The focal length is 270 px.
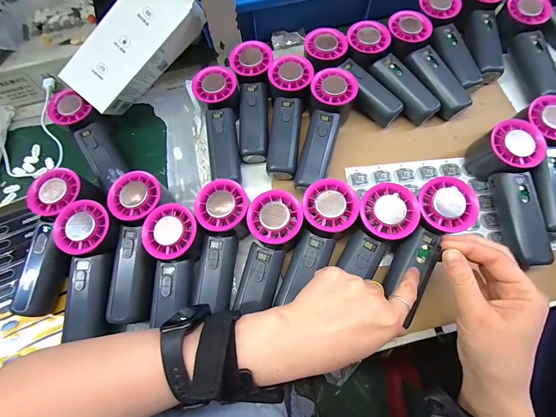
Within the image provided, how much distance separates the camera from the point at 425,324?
29.0 centimetres

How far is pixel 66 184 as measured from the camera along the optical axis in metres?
0.30

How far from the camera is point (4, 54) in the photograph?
0.37 metres

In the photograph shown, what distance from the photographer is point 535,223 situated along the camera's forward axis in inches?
11.33

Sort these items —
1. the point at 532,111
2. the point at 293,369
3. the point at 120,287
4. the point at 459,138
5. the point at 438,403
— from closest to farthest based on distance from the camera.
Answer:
1. the point at 293,369
2. the point at 438,403
3. the point at 120,287
4. the point at 532,111
5. the point at 459,138

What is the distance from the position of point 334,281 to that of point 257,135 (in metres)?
0.21

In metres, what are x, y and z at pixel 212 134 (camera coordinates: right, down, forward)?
(-0.082, -0.092, 0.341)

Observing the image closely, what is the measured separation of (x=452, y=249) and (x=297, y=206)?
0.473 feet

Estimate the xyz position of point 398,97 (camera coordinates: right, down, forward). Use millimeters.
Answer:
(157, -145, 355)

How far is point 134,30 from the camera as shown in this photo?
1.068 ft

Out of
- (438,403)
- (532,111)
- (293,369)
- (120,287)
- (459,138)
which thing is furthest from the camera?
(459,138)

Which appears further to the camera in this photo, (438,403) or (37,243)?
(37,243)

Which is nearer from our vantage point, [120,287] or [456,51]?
[120,287]

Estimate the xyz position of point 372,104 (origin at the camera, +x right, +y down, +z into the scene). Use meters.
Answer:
(0.123, -0.135, 0.354)

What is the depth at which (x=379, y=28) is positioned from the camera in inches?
14.51

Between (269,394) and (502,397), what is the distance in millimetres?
175

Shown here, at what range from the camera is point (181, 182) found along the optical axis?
355mm

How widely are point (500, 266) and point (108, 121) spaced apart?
1.540 feet

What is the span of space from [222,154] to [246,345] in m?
0.22

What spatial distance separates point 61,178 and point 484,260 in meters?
0.43

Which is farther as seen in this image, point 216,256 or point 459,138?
point 459,138

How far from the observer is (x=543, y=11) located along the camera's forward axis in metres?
0.37

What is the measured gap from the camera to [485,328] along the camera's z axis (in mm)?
209
